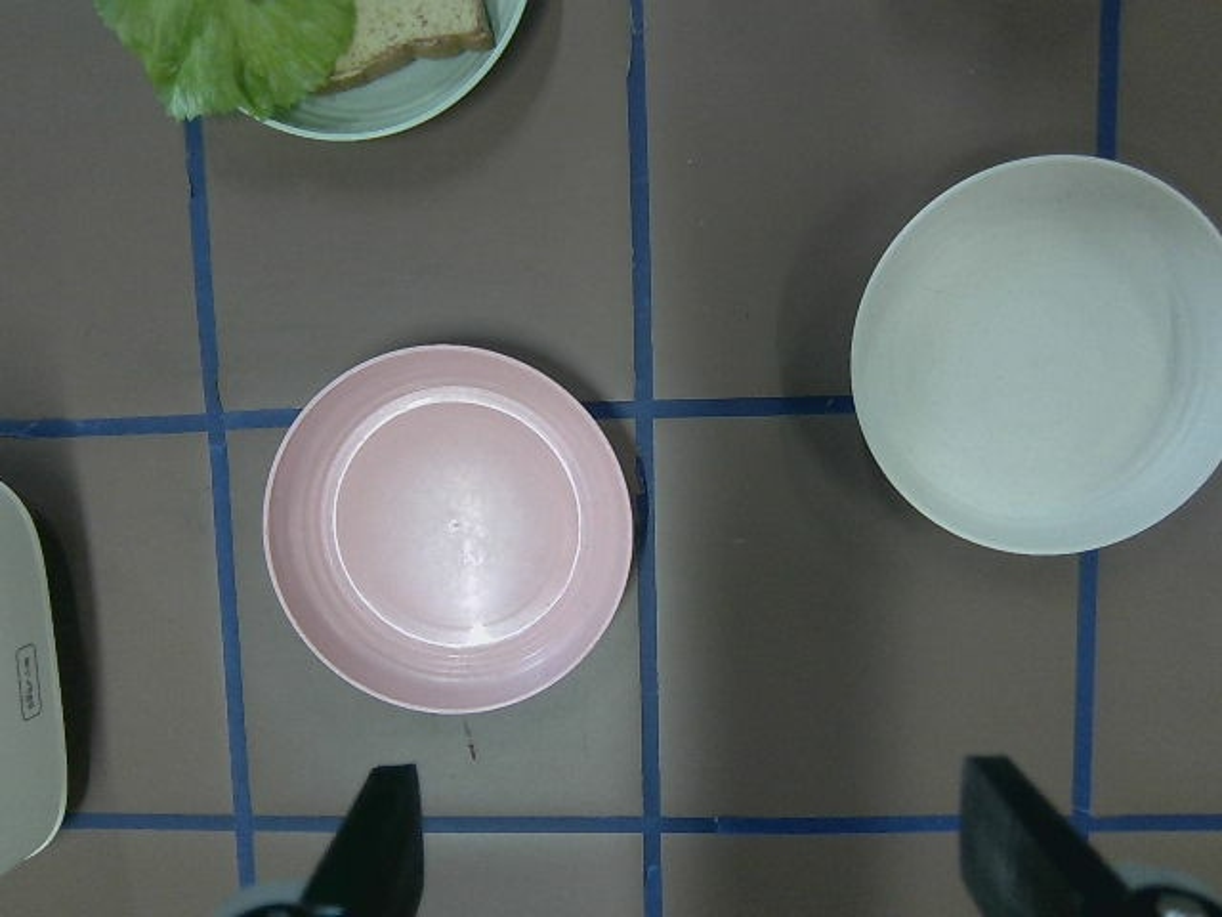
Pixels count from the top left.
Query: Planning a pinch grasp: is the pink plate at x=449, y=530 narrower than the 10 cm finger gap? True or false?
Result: False.
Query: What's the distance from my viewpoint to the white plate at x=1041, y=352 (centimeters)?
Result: Estimated at 46.8 cm.
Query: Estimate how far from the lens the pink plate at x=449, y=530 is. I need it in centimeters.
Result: Close to 50.1 cm.
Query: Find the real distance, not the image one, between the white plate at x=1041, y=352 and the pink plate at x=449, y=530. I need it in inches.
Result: Looks like 13.2 in.
